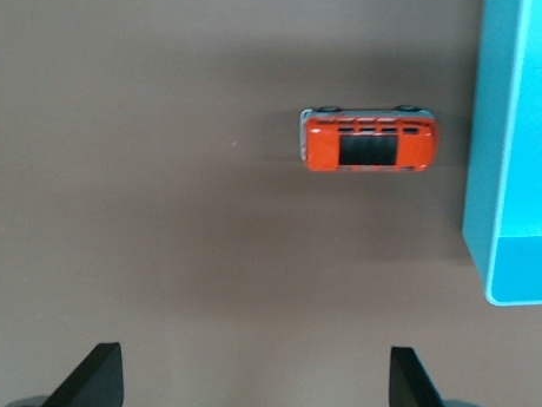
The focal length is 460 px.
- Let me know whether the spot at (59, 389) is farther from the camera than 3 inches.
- yep
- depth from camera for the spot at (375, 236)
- 19.0 inches
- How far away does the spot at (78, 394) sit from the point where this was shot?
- 4.8 inches
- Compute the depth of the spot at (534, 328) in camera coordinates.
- 20.2 inches
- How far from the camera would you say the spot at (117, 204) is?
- 19.3 inches
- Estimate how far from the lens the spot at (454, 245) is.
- 18.8 inches
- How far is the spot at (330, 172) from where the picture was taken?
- 18.0 inches
